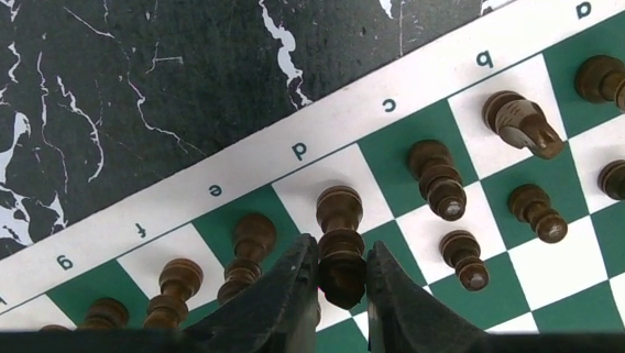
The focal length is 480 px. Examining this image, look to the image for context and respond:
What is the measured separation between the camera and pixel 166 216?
19.4cm

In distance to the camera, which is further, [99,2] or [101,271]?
[101,271]

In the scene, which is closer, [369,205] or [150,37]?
[150,37]

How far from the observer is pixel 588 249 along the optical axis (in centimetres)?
19.5

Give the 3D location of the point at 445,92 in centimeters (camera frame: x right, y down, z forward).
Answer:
(4.9, -3.1, 17.2)

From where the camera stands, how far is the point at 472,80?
0.557ft

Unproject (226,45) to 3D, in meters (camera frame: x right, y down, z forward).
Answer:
(-0.029, -0.045, 0.169)

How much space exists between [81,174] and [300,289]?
12.5 centimetres

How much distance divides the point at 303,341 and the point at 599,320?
18.6 centimetres

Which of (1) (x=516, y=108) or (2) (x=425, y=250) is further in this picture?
(2) (x=425, y=250)

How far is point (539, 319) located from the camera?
0.688 ft

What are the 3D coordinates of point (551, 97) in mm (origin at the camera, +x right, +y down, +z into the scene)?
(89, -30, 171)

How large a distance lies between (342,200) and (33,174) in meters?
0.12

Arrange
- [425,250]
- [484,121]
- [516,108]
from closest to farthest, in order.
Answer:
[516,108]
[484,121]
[425,250]

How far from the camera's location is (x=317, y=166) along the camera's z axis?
0.604ft

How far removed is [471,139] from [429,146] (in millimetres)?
18

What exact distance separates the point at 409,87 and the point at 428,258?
0.07m

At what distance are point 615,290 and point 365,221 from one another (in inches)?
4.76

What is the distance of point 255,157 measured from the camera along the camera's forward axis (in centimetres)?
18.3

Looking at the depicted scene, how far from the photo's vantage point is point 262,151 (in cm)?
18.2

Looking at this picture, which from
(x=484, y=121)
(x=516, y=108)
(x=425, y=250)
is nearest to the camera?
(x=516, y=108)

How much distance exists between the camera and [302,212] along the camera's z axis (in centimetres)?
19.2

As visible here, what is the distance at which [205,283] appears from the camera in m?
0.21
